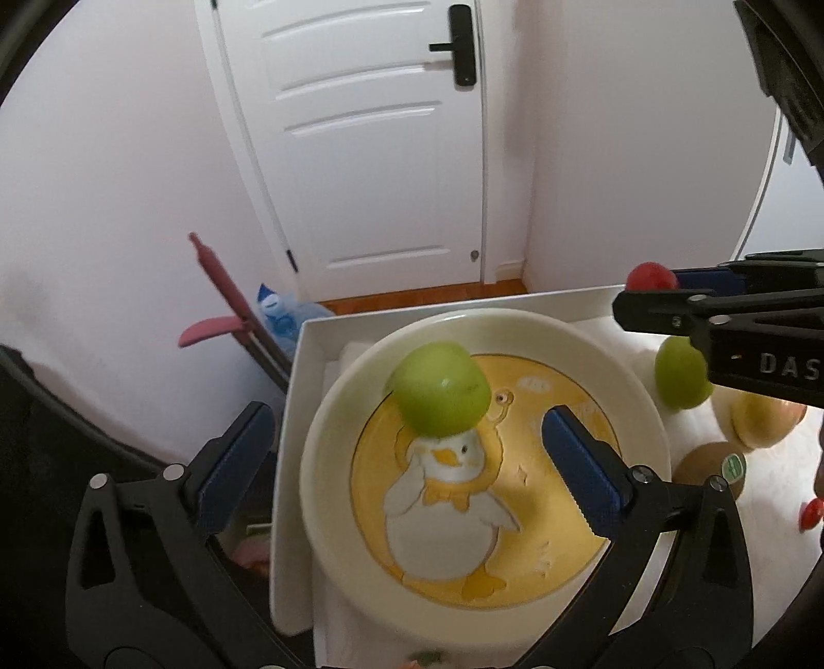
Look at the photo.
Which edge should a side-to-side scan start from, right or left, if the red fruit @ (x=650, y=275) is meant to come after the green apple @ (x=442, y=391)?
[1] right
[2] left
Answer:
[2]
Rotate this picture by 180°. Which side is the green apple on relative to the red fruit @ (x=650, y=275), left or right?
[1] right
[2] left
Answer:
[1]
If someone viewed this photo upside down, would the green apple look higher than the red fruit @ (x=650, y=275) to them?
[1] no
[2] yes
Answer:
[2]
